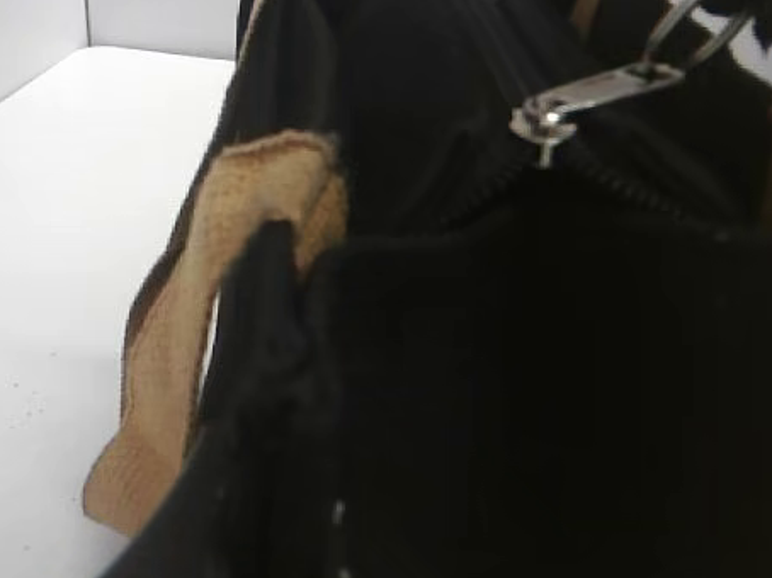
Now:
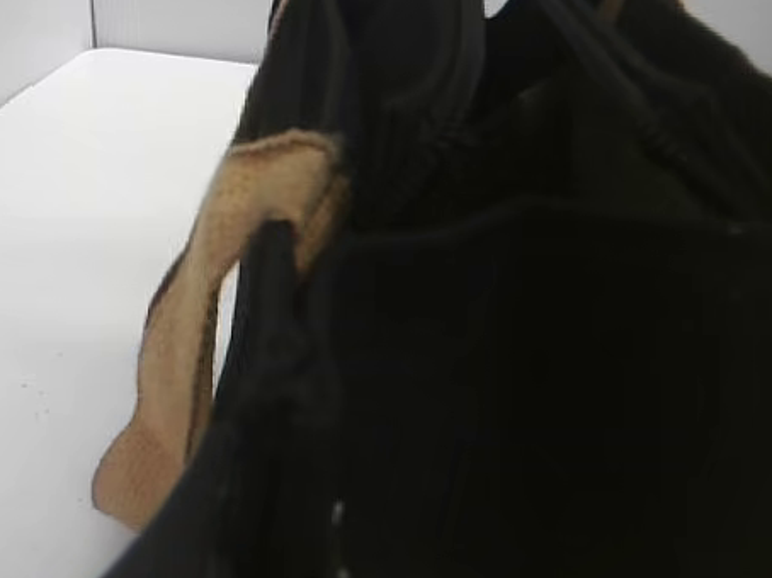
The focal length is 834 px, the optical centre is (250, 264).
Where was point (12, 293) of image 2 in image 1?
[5, 293]
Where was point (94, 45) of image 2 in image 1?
[88, 42]
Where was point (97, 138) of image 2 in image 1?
[91, 137]
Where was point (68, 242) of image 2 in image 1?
[61, 241]
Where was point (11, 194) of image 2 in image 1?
[4, 193]
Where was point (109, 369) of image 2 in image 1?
[101, 370]
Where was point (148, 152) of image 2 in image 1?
[142, 151]
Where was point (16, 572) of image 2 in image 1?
[7, 572]
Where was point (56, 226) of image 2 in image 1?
[49, 226]
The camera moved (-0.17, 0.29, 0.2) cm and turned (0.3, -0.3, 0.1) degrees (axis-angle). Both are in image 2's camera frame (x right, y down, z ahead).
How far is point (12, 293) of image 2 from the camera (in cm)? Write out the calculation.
Match in image 1: (5, 293)
Lens distortion: small
With the camera's turn undone = (5, 293) rotated by (-0.3, 0.3, -0.1) degrees = (10, 298)
Disparity in y = 298 - 293 = 5 px, too small to triangulate
Depth by eye: about 42.6 cm
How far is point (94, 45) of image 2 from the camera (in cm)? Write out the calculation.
Match in image 1: (88, 42)
Lens distortion: small
With the camera's turn undone = (88, 42) rotated by (-0.3, 0.3, -0.1) degrees = (92, 47)
Disparity in x = 92 - 94 = -2 px, too small to triangulate
Depth by eye: about 79.4 cm
